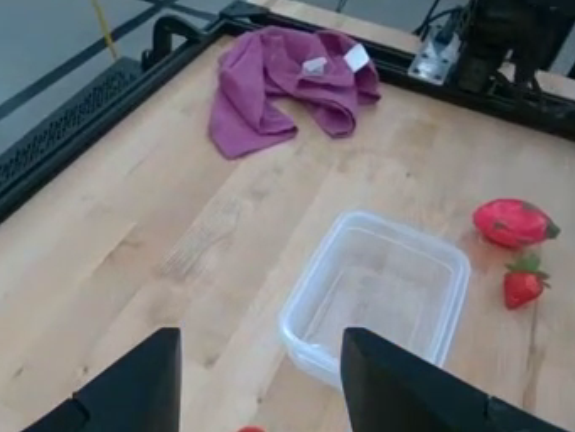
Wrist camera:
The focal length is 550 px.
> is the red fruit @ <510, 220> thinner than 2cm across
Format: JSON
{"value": false}
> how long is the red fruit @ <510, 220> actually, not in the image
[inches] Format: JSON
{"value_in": 3.1}
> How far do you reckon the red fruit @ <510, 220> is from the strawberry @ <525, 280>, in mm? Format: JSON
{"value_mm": 74}
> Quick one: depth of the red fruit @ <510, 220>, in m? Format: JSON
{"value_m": 0.533}
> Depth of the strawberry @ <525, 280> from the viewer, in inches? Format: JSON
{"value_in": 19.2}
